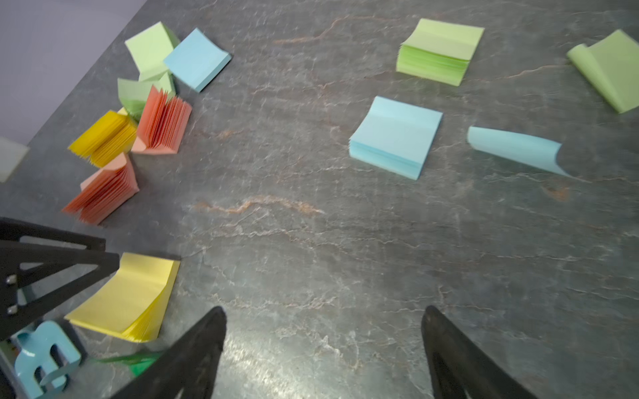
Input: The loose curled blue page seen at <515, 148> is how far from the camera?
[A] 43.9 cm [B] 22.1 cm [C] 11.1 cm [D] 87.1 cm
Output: B
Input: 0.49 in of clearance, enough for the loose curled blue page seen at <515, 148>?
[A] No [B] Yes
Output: A
